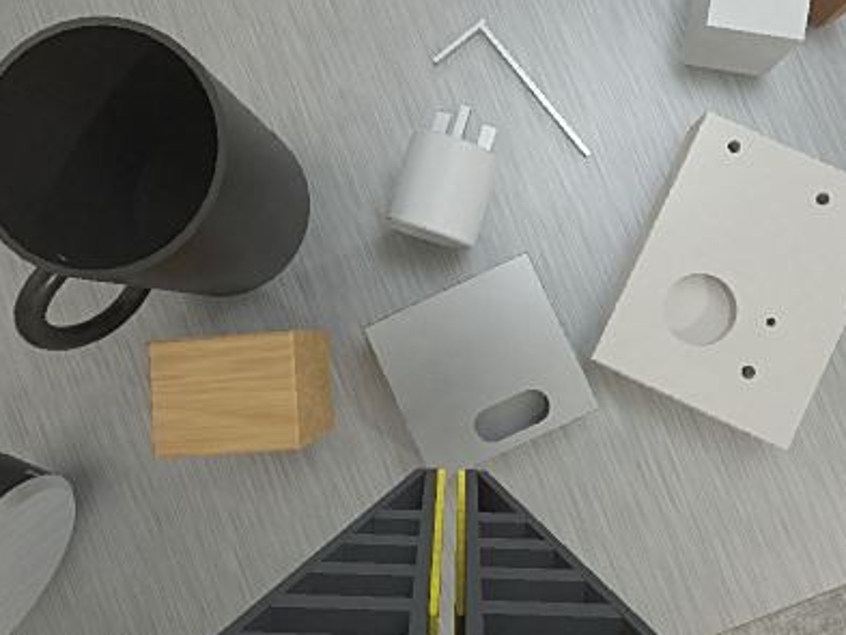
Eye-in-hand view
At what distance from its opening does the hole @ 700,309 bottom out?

9 mm

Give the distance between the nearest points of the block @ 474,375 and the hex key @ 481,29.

56 mm

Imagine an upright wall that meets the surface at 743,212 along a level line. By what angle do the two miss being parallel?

90 degrees

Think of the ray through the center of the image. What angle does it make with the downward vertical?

5 degrees

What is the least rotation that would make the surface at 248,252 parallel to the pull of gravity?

0 degrees

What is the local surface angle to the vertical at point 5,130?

0 degrees

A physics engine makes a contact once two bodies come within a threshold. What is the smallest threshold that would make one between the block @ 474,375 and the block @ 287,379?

22 mm

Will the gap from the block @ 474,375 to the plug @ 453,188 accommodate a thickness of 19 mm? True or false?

False

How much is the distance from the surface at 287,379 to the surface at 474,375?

78 mm

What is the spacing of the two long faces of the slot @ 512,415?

15 mm

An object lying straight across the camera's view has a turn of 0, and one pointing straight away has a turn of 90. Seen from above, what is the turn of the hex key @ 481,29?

51 degrees

